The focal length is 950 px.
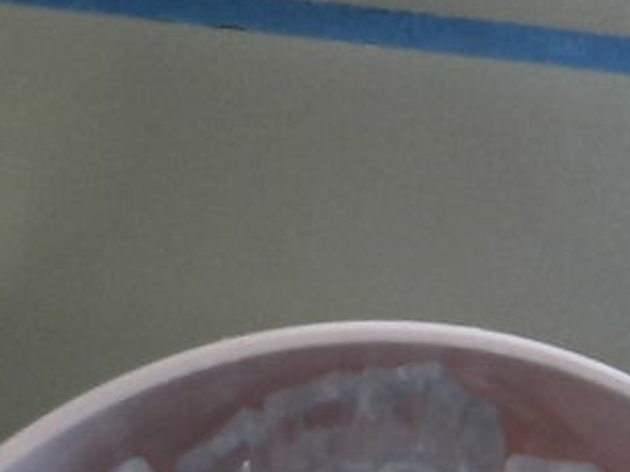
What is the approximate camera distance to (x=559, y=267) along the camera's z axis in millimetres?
254

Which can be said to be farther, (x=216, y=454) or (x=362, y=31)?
(x=362, y=31)

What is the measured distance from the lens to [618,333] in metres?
0.254

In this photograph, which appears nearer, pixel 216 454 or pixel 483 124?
pixel 216 454

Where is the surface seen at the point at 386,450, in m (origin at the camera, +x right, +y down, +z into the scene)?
(0.015, 0.044, 0.195)

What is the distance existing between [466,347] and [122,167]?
0.129m

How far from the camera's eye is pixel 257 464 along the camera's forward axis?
0.669ft

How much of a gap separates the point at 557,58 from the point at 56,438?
16.9 centimetres

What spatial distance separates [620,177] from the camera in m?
0.256

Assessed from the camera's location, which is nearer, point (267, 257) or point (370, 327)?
point (370, 327)

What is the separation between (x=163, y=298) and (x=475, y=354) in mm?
115

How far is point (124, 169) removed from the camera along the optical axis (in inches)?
9.95

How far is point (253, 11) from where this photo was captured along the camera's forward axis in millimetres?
255

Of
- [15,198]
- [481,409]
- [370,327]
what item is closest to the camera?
[370,327]

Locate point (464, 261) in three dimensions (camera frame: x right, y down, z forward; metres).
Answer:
(0.040, 0.007, 0.254)

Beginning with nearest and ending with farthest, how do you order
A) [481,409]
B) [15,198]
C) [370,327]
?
[370,327] → [481,409] → [15,198]

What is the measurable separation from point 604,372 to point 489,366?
0.81 inches

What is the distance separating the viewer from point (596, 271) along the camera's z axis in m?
0.254

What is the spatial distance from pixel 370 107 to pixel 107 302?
86 mm

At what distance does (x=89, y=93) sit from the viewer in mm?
253

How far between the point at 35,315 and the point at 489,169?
0.126 metres

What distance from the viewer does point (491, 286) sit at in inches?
9.99

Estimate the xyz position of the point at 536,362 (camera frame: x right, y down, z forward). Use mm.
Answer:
(37, 21, 154)
